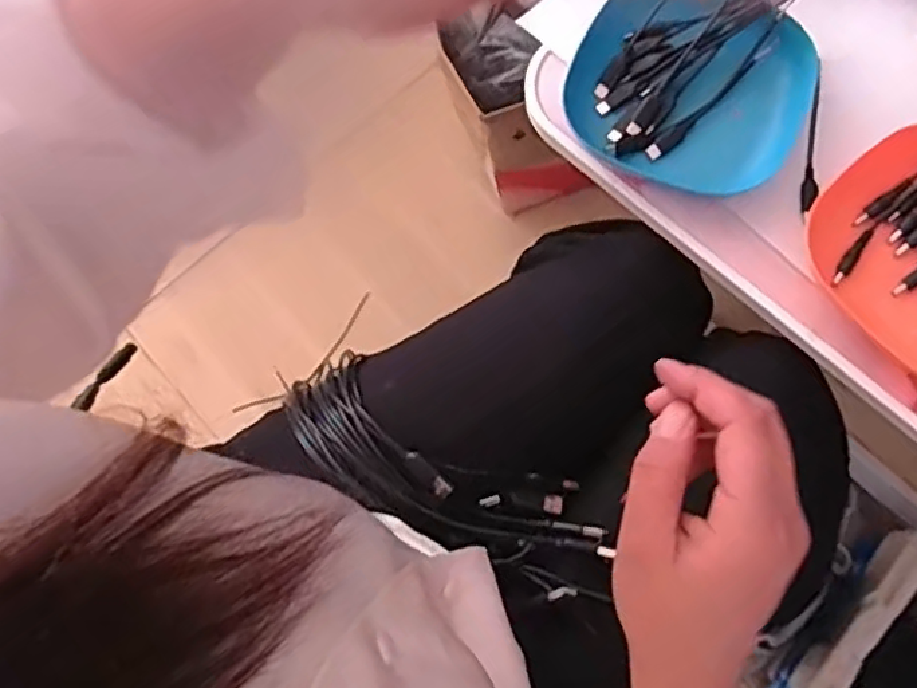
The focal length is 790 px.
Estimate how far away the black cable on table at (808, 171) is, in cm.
48.1
